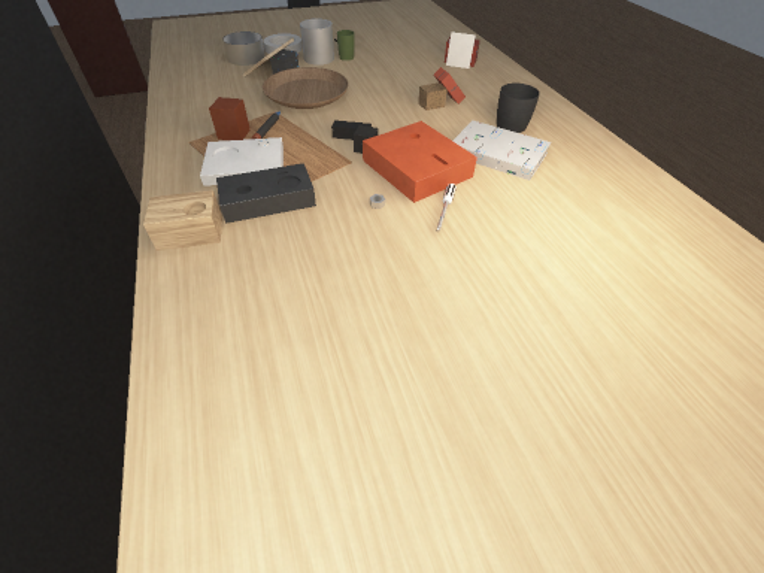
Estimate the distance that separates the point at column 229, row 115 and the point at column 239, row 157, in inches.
4.4 inches

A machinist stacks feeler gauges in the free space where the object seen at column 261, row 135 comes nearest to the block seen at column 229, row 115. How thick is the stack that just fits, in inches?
0.9 inches

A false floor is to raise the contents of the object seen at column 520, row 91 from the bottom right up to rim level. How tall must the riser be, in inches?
2.8 inches

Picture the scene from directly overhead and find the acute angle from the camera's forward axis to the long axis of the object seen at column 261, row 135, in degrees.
13 degrees

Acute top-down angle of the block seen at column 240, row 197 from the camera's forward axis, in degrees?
70 degrees

